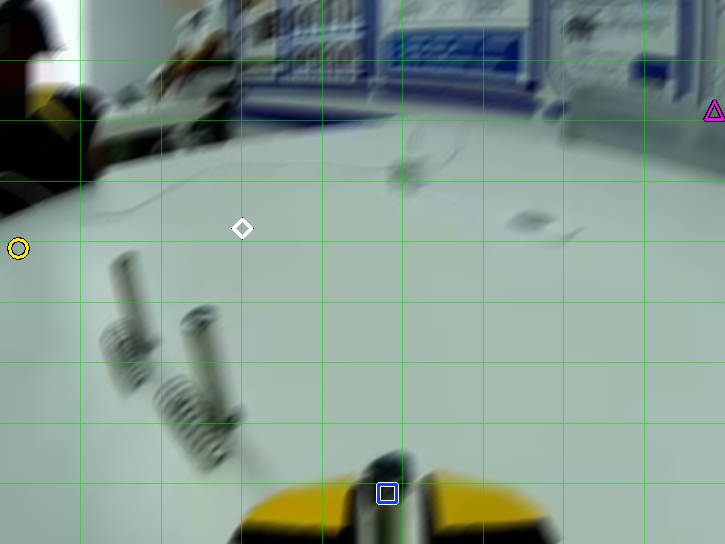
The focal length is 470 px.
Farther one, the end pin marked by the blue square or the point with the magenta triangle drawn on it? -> The point with the magenta triangle drawn on it
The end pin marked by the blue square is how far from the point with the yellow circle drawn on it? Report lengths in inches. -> 19.7 inches
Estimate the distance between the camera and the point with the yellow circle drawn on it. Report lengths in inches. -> 16.4 inches
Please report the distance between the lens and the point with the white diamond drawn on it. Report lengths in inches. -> 17.6 inches
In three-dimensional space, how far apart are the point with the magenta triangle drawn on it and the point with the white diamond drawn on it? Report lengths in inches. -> 39.4 inches
